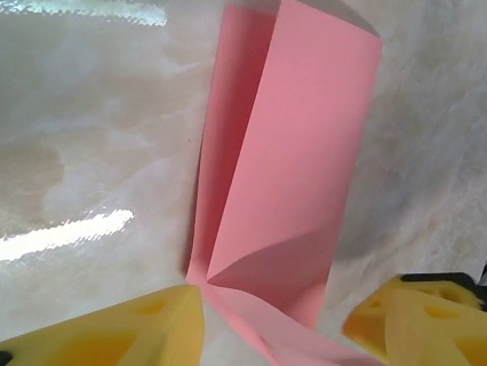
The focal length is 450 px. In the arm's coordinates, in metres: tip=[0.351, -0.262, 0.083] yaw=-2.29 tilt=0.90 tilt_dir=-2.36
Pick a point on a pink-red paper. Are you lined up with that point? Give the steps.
Pink-red paper: pixel (295, 71)
Spot straight below the gripper: (117, 192)
Gap right in the picture ≈ 0.076 m
Gap up in the picture ≈ 0.016 m
Picture right, in the arm's axes = (cos(yaw), sin(yaw)) = (cos(-2.29), sin(-2.29)) = (-0.659, -0.752)
Picture up, in the arm's axes = (-sin(yaw), cos(yaw)) = (0.752, -0.659)
Move = gap right * picture right + gap up * picture up = 0.076 * (-0.659, -0.752) + 0.016 * (0.752, -0.659) = (-0.038, -0.068) m
Goal = tip + move = (0.351, -0.262) + (-0.038, -0.068) = (0.313, -0.330) m
Distance to move = sqrt((-0.038)^2 + (-0.068)^2) = 0.078 m
Lined up (within 0.02 m)? 0.078 >= 0.02, so no
